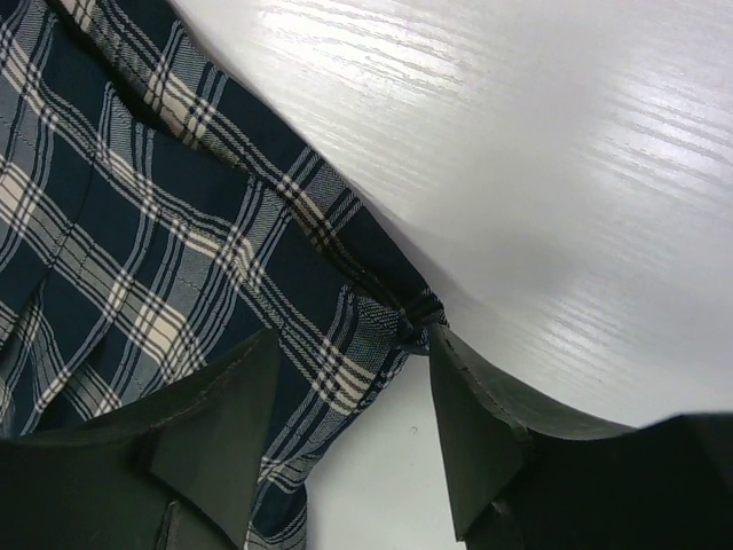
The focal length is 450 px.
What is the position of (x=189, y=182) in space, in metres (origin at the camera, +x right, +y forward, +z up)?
(-0.083, 0.214, 0.044)

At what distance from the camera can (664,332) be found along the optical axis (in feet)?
0.549

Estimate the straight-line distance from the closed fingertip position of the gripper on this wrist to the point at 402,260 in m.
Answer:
0.058

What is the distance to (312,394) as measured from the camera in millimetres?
196

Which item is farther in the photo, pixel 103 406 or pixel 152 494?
pixel 103 406

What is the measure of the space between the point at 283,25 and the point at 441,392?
0.526ft

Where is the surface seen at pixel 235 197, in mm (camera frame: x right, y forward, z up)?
(-61, 213, 37)

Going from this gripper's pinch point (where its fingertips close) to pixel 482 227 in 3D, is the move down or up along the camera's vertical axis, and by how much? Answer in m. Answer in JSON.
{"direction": "up", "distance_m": 0.038}

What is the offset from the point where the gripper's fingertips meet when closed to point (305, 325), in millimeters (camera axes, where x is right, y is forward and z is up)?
(-20, 47, -3)

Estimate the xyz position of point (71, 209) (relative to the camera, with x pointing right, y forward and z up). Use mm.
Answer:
(-168, 256, 38)

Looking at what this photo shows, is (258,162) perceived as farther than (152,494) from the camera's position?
Yes

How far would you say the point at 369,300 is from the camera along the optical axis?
183 mm

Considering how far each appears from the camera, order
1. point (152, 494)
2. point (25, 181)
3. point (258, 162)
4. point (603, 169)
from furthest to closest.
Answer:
point (25, 181) → point (258, 162) → point (603, 169) → point (152, 494)

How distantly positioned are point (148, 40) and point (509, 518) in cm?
23.6

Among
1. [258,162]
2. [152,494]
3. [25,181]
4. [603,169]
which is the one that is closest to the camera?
[152,494]

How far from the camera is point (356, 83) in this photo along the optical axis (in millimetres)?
182

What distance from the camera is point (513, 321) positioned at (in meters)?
0.187

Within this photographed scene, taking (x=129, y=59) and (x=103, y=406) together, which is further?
(x=103, y=406)

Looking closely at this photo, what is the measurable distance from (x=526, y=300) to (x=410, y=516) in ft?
0.471

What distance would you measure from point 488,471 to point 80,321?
0.293 m

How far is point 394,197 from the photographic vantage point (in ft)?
0.623

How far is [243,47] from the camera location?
7.66 inches

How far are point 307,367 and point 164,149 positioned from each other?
0.122m

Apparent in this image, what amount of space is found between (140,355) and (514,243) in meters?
0.232

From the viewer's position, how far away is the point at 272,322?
0.210m

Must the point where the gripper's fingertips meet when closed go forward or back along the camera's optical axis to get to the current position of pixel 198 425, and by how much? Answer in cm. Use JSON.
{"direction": "back", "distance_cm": 7.1}

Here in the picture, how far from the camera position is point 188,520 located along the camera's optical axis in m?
0.073
